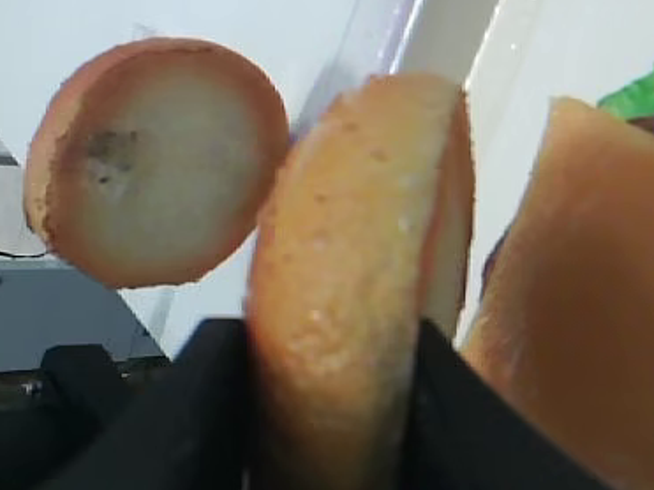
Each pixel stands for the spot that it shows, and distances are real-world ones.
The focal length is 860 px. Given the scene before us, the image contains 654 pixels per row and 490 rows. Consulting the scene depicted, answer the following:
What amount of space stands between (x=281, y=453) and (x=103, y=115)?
0.190m

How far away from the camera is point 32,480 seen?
41.7 centimetres

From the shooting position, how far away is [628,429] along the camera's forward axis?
0.532 feet

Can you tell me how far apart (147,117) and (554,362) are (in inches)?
6.42

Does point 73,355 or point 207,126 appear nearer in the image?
point 207,126

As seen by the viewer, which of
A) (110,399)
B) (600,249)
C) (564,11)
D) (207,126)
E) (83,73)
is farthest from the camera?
(110,399)

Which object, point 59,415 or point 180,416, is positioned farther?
point 59,415

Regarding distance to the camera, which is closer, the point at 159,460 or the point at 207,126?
the point at 159,460

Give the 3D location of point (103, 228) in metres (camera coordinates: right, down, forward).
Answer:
(-0.075, -0.006, 0.288)

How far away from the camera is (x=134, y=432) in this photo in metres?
0.088

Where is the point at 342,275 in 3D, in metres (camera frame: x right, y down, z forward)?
(0.002, 0.004, 0.101)

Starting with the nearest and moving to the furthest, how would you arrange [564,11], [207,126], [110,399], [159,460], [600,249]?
[159,460]
[600,249]
[564,11]
[207,126]
[110,399]

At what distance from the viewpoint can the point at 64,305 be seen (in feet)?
3.218

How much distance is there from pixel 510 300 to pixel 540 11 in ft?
0.358

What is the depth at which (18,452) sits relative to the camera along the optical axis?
420 millimetres

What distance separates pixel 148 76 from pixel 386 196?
191 mm

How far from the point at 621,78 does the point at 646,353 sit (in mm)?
100

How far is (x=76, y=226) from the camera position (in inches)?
11.10

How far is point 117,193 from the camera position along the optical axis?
0.285 metres

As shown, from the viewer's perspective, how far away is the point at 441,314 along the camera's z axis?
0.131 m

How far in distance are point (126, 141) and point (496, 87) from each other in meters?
0.121

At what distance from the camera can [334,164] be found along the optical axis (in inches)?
4.27

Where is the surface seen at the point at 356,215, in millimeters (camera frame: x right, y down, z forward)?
(4, -4, 104)
